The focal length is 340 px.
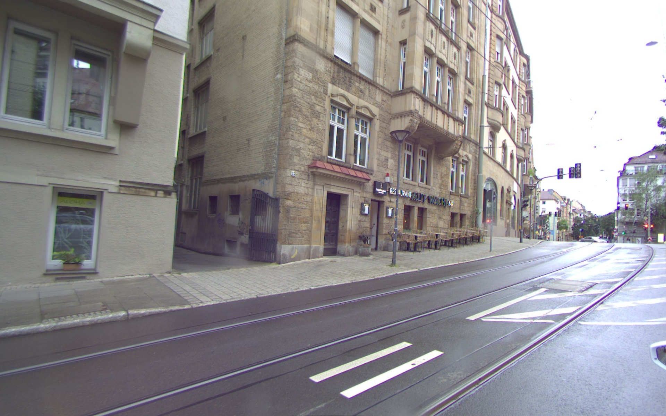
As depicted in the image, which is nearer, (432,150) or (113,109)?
(113,109)

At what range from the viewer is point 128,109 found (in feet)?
25.0

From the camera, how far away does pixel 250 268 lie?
9.36 metres

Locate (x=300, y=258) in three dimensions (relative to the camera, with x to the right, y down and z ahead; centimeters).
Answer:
(-115, 149, 1116)

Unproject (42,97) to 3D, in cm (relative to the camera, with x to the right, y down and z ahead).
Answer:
(-612, -227, 712)

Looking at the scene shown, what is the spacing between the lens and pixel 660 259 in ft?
40.2

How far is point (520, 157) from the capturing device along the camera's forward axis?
117 ft

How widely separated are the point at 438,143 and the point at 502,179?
46.3 feet

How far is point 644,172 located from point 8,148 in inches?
3887

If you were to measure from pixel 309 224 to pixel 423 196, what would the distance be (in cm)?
805

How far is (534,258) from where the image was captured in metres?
13.0

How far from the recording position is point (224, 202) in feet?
44.8

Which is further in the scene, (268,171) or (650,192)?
(650,192)

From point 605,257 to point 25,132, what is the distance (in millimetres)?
18063

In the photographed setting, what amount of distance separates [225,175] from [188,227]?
13.3ft

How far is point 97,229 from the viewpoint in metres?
7.51

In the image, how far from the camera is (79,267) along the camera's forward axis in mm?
7486

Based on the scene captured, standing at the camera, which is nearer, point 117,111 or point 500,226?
point 117,111

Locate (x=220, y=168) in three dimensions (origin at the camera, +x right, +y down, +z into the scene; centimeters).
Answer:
(-483, -170, 1430)

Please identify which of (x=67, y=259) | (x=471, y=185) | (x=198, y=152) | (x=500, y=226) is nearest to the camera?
(x=67, y=259)

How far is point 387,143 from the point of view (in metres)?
15.0

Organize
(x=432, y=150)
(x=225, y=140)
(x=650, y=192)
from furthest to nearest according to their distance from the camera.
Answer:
(x=650, y=192)
(x=432, y=150)
(x=225, y=140)

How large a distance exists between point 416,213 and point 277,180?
357 inches
